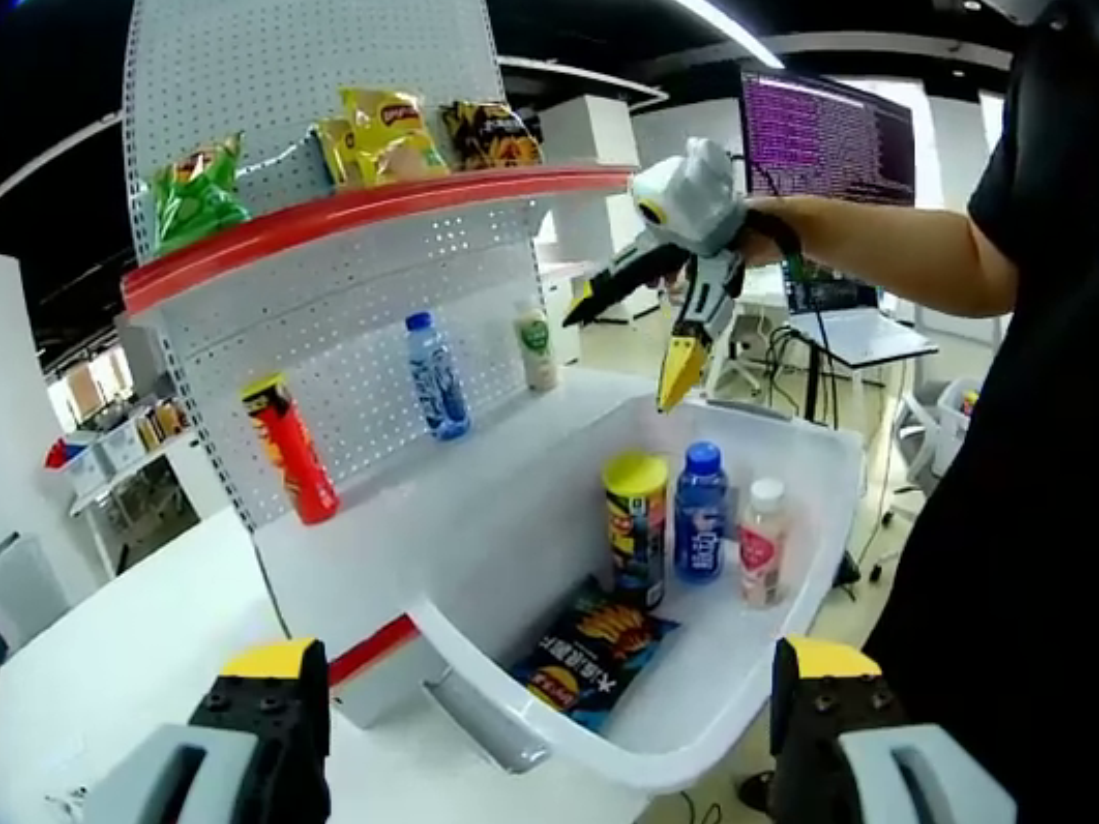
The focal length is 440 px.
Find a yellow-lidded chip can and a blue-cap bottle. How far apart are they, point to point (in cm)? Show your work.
Yellow-lidded chip can: pixel (632, 528), depth ≈ 45.5 cm
Blue-cap bottle: pixel (700, 512), depth ≈ 47.6 cm
Difference across the image ≈ 8.6 cm
Depth difference = 47.6 - 45.5 = 2.1 cm
Total distance = √(difference across the image² + depth difference²) = √(8.6² + 2.1²) = 8.9 cm
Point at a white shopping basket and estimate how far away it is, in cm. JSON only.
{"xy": [814, 483], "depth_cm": 42.5}
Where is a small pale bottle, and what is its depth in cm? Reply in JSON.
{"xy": [762, 541], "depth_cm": 43.6}
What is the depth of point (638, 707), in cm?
41.0
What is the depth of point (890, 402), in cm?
221.5
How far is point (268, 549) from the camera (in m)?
0.504
